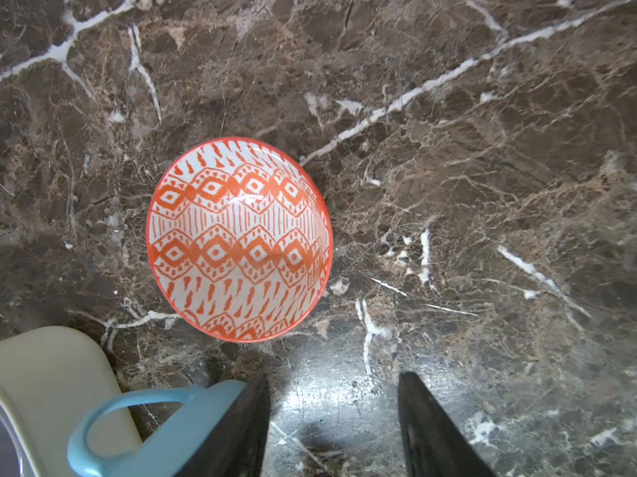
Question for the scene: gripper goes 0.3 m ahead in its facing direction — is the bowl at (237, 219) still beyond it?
no
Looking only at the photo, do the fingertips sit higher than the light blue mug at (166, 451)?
Yes.
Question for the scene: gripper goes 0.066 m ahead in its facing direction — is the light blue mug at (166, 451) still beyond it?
no
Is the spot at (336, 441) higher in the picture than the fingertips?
No.
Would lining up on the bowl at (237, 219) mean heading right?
no
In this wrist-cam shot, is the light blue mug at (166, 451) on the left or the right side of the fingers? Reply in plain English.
Left.
